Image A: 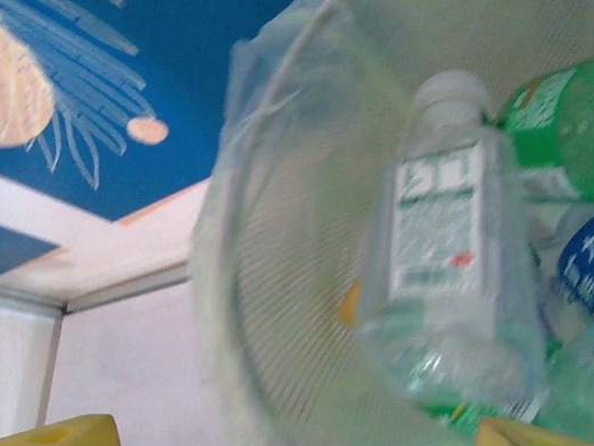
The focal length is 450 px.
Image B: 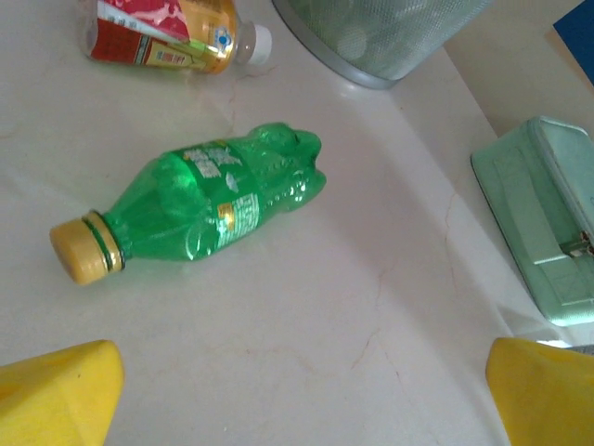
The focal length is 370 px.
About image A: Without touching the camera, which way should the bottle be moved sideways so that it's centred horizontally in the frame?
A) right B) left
B)
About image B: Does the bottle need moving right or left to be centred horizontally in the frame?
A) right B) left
A)
